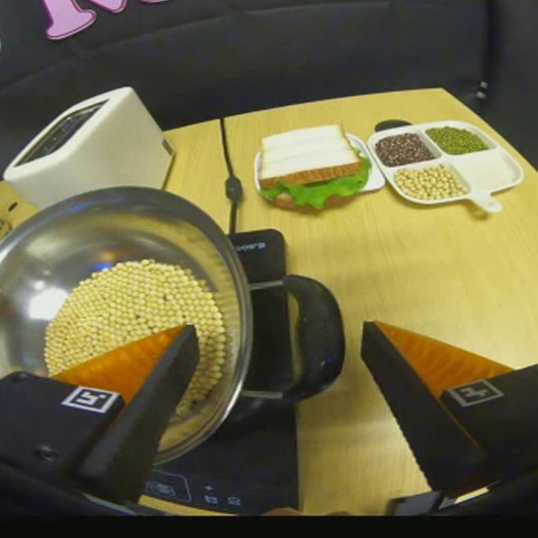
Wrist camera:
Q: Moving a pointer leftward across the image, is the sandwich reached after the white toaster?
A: no
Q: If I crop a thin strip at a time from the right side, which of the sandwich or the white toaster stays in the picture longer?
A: the white toaster
